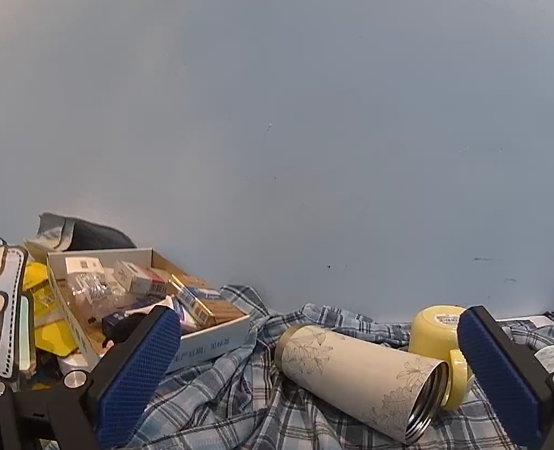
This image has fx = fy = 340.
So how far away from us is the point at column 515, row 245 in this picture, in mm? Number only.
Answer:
472
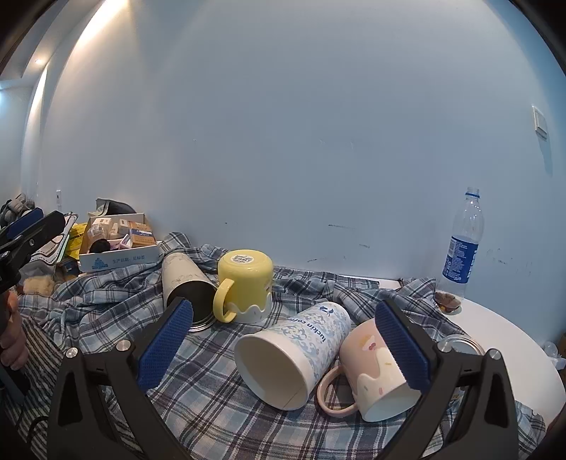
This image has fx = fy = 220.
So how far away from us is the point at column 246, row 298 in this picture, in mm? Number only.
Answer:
299
